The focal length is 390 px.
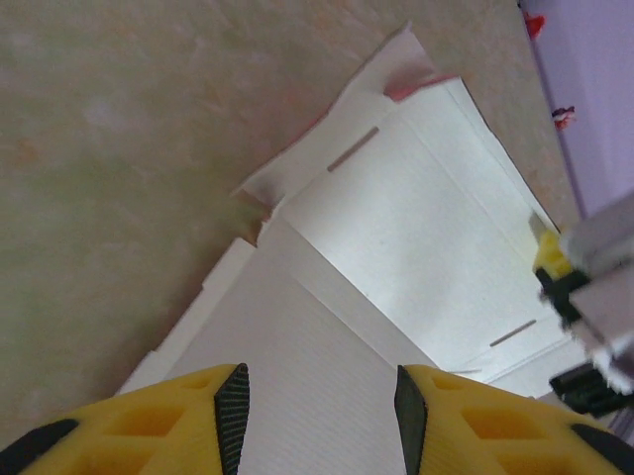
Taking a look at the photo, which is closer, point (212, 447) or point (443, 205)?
point (212, 447)

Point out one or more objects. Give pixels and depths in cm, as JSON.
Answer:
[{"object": "white panel", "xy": [416, 228], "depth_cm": 26.3}]

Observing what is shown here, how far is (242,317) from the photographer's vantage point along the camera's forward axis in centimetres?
23.2

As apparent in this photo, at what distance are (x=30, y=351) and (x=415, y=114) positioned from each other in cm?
22.3

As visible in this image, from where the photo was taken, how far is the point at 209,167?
239mm

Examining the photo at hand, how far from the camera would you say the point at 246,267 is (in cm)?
24.1

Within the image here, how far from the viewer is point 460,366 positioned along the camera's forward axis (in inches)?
13.07

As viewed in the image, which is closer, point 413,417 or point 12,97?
point 413,417

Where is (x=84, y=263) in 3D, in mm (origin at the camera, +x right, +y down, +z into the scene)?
(-114, 13, 189)

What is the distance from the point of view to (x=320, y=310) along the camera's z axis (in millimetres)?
267

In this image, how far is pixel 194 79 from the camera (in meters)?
0.245

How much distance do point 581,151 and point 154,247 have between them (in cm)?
72.4

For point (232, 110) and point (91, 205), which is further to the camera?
point (232, 110)

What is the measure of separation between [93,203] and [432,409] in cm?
19.0

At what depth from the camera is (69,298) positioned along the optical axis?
7.19 inches

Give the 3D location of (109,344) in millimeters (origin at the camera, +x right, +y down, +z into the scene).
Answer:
(-101, 53, 188)

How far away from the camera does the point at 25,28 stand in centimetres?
19.4

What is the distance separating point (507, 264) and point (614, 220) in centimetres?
13.1
